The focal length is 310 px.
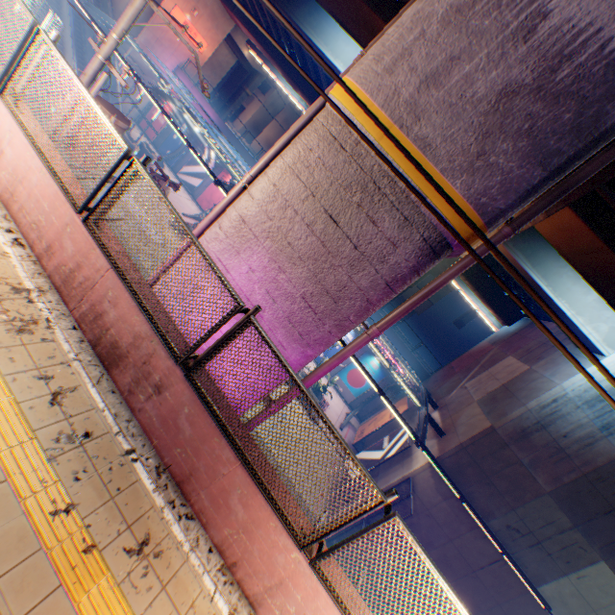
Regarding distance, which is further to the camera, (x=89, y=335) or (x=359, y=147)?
(x=359, y=147)

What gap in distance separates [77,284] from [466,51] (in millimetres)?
6196

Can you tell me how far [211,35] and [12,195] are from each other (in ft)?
118

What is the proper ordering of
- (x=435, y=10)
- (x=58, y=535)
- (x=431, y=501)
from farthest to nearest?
1. (x=431, y=501)
2. (x=435, y=10)
3. (x=58, y=535)

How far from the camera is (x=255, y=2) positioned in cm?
2456

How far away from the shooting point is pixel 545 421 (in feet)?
40.2

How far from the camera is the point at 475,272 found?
897 inches

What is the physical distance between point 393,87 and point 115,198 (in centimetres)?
414

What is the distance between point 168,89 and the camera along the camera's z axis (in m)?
18.3

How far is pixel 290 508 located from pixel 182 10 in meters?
38.2

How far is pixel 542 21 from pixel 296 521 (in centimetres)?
674

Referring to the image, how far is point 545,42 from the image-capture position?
3.88 m

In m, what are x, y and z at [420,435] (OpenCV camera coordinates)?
(4.55, 5.17, 12.40)

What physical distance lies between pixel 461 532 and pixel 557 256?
40.2ft

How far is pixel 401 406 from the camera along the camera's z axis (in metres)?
19.8

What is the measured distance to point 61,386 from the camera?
365cm

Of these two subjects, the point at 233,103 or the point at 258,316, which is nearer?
the point at 258,316

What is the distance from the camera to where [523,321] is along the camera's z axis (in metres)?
21.2

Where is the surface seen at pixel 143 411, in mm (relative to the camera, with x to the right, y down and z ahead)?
(-2144, 1364, 4023)

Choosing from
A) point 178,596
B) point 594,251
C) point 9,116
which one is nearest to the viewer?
point 178,596

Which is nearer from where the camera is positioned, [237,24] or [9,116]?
[9,116]

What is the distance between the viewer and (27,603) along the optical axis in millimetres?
2406

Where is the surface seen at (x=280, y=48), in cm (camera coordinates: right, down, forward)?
(-25, -237, 281)
